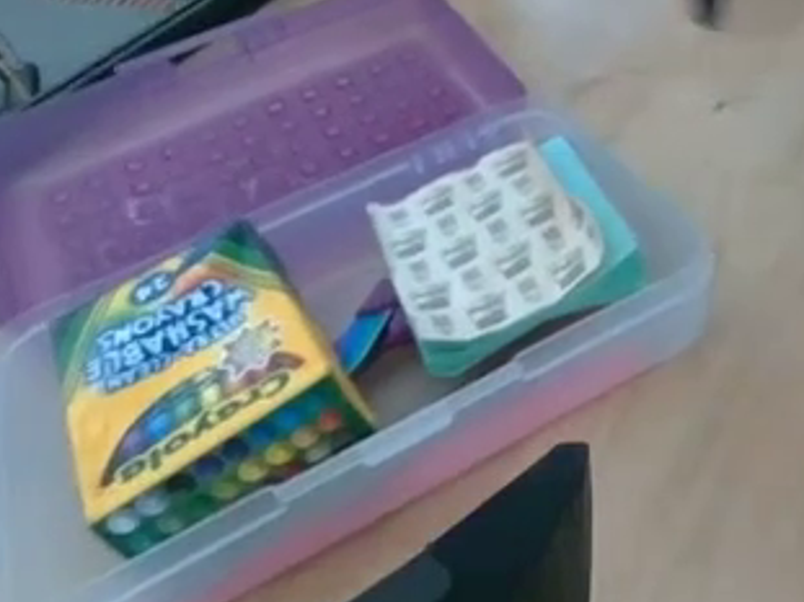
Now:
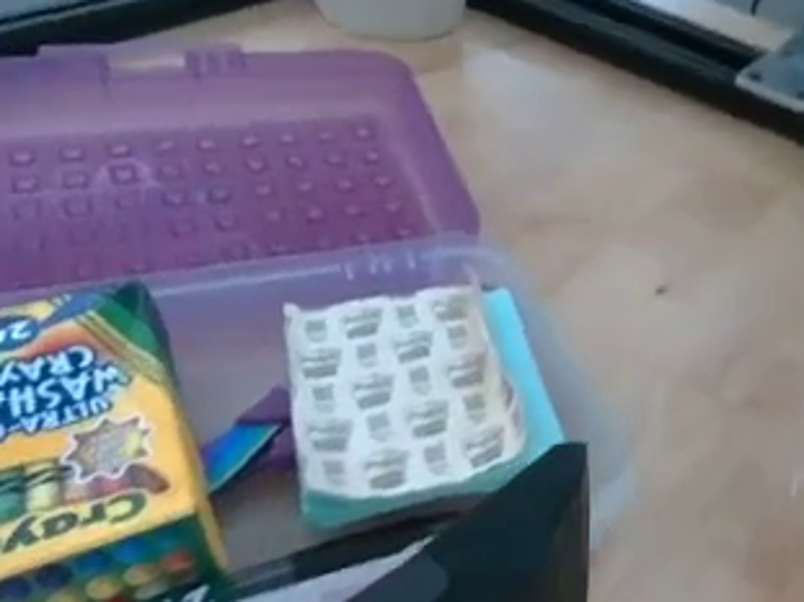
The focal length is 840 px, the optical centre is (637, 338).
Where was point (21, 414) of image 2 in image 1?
[180, 342]
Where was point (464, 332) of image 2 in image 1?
[528, 179]
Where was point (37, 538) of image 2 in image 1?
[215, 424]
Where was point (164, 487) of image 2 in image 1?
[300, 362]
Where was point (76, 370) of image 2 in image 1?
[211, 299]
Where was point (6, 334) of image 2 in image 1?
[151, 288]
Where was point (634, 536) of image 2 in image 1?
[738, 321]
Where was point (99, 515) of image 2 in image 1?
[256, 396]
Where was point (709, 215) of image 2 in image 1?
[754, 27]
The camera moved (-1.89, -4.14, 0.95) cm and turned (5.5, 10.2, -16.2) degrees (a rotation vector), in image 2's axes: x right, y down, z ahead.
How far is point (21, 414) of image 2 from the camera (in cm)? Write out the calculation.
Same point in image 1: (180, 342)
Lens distortion: small
Corrected for the turn = (180, 342) rotated by (-5.5, -10.2, 16.2) degrees = (-25, 261)
Disparity in y = 261 - 414 = -153 px
Pixels from centre = 261 - 338 = -77 px
Depth = (focal length * move down - pixels from centre * move ahead) / disparity = (840 * (-4.14) - (-77) * 0.95) / (-153) = (-3477.6 - (-73.15)) / (-153) = -3404.45 / (-153) = 22.3 cm
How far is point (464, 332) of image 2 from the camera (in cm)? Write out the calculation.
Same point in image 1: (528, 179)
Lens distortion: small
Corrected for the turn = (528, 179) rotated by (-5.5, -10.2, 16.2) degrees = (415, 211)
Disparity in y = 211 - 332 = -121 px
Pixels from centre = 211 - 338 = -127 px
Depth = (focal length * move down - pixels from centre * move ahead) / disparity = (840 * (-4.14) - (-127) * 0.95) / (-121) = (-3477.6 - (-120.65)) / (-121) = -3356.95 / (-121) = 27.7 cm
